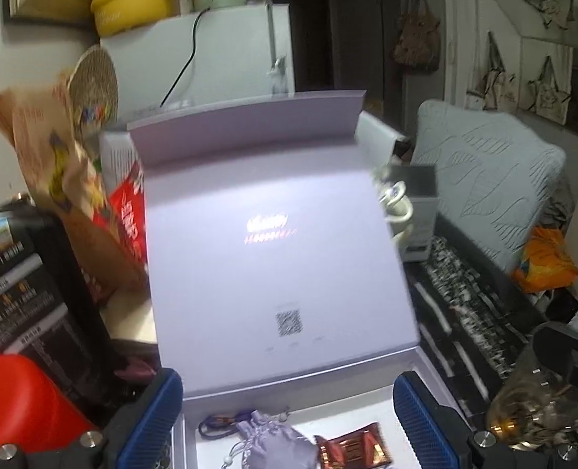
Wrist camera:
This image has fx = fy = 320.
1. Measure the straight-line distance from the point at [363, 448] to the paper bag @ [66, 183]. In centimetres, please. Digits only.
31.4
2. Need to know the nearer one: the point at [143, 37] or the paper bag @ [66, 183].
paper bag @ [66, 183]
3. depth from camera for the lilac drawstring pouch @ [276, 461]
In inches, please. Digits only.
7.8
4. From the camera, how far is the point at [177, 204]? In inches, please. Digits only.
11.3
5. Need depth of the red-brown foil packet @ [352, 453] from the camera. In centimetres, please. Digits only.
21.7
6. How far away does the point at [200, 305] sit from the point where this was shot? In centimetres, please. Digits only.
25.4
